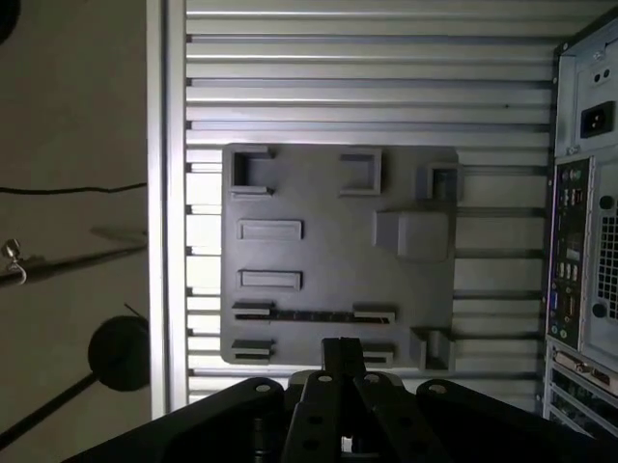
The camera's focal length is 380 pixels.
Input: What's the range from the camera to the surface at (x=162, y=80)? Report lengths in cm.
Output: 35.6 cm
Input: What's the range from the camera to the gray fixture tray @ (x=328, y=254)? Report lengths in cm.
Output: 35.4 cm
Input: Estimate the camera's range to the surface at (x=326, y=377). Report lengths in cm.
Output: 12.0 cm
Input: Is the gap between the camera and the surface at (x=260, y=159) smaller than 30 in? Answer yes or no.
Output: yes
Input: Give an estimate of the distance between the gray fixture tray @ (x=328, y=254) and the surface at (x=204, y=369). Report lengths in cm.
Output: 16.7 cm
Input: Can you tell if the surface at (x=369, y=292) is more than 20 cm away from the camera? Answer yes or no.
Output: yes
